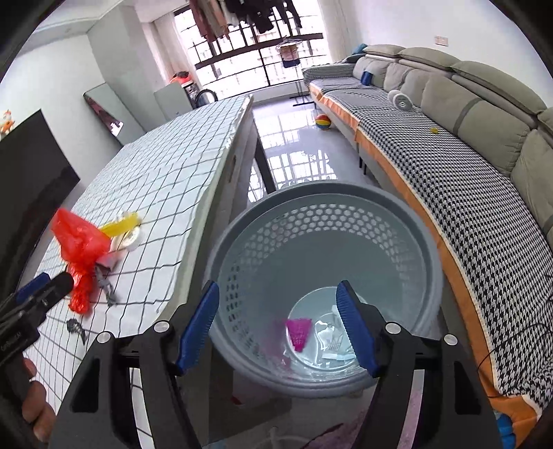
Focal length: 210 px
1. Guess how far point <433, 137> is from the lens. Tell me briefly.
From the viewpoint of this photo, point <433, 137> is 75.2 centimeters away.
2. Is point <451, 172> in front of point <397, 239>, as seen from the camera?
Nope.
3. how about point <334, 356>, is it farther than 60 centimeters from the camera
Nope.
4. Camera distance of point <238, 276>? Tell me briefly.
Point <238, 276> lies at roughly 28.6 centimeters from the camera.
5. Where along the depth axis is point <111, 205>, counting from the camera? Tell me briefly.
The camera sees point <111, 205> at a depth of 39.5 centimeters.
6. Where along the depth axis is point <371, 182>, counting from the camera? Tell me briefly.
The range from the camera to point <371, 182> is 130.0 centimeters.
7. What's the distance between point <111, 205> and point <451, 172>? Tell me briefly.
Point <111, 205> and point <451, 172> are 108.9 centimeters apart.
